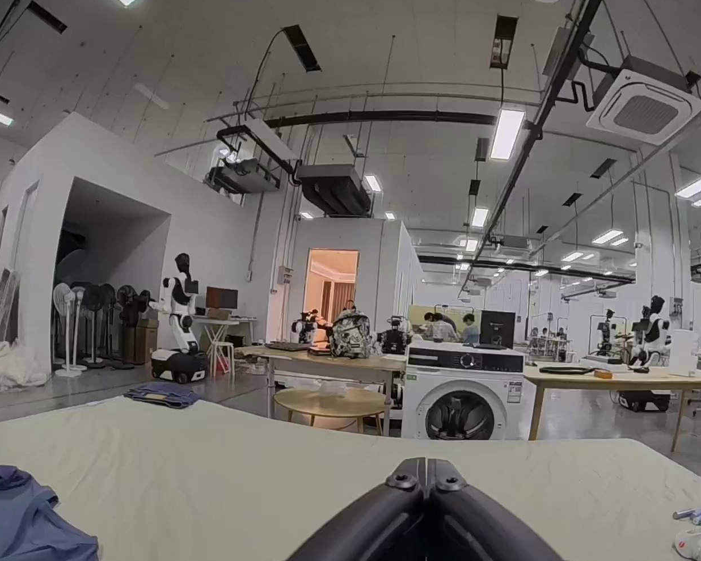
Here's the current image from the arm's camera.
> Hey, which is nearer the camera, the spot at (664, 341) or the spot at (509, 83)?
the spot at (664, 341)
> From the camera's point of view, which is nearer: the spot at (267, 134) or the spot at (539, 278)?
the spot at (267, 134)
> Is the separation between the spot at (148, 391) and the camera under 0.7m?
no
> In terms of distance to the camera, which is greater: the spot at (217, 481) or the spot at (173, 202)?
the spot at (173, 202)
